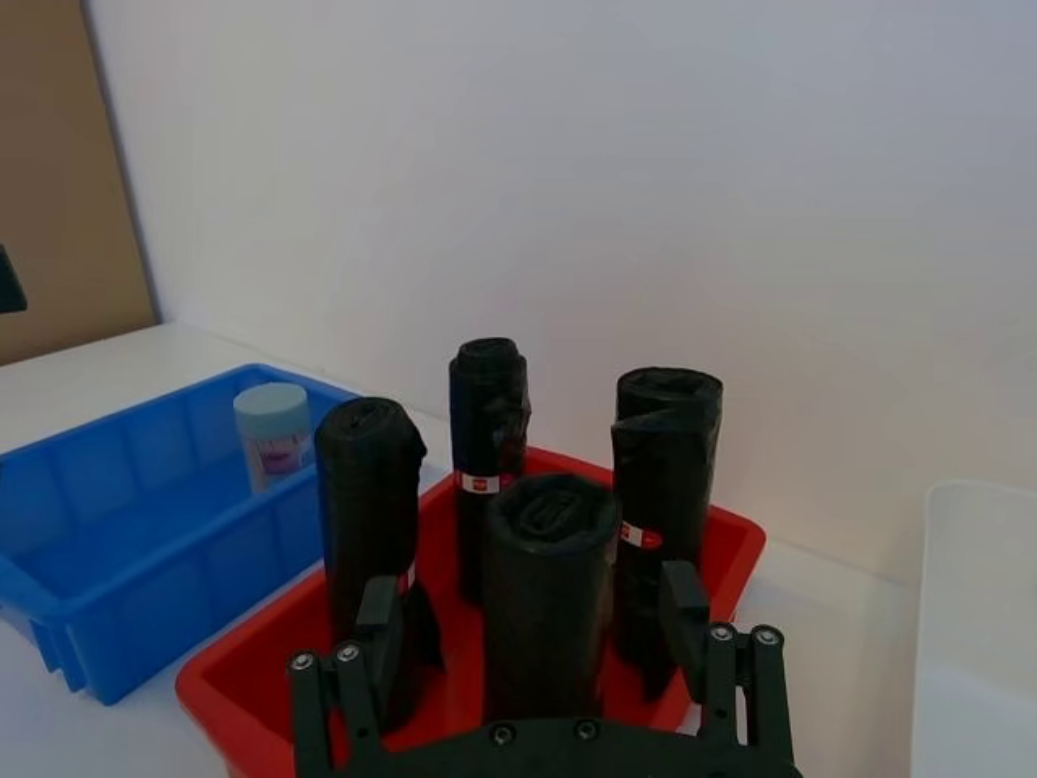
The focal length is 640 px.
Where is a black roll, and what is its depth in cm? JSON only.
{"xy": [553, 525], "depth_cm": 19.7}
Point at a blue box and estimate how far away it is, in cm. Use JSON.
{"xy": [138, 542], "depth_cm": 42.8}
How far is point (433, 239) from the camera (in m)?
0.531
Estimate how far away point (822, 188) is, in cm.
35.6
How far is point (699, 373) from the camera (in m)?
0.293
